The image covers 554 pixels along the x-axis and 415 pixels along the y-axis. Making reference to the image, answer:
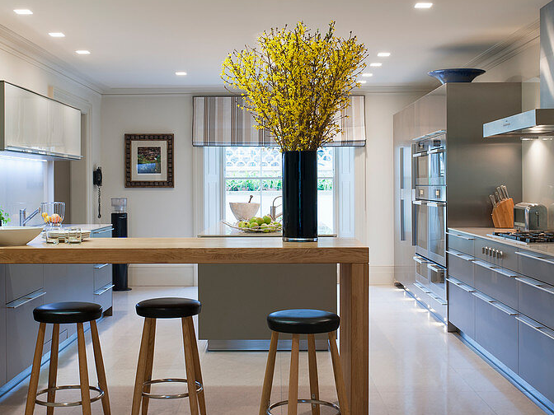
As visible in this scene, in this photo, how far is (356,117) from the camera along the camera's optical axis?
854 cm

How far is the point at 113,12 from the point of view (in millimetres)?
4868

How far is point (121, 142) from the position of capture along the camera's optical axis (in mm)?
8582

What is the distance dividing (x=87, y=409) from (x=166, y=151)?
5604mm

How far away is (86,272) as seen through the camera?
570cm

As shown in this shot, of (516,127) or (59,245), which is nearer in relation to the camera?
(59,245)

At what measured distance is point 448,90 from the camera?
18.8 feet

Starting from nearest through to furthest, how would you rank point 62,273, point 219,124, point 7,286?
1. point 7,286
2. point 62,273
3. point 219,124

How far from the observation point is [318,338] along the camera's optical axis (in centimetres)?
501

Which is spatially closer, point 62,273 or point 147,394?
point 147,394

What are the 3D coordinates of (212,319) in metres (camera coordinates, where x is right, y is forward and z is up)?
(-0.47, 4.98, -0.82)

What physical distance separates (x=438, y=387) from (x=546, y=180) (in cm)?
193

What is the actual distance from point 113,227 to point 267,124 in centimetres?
504

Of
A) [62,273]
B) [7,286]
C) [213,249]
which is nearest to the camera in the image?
[213,249]

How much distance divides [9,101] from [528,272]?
3.71 m

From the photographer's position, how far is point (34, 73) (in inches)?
246

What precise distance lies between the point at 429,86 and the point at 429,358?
175 inches

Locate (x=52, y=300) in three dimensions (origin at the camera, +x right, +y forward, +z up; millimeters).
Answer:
(-1562, 4719, -649)

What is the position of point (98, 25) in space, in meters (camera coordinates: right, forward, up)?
(-1.41, 5.26, 1.43)

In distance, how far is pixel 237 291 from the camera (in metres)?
4.93

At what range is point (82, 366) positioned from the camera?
322 cm

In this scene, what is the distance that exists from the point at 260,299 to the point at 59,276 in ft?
4.80

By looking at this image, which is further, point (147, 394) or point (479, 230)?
point (479, 230)
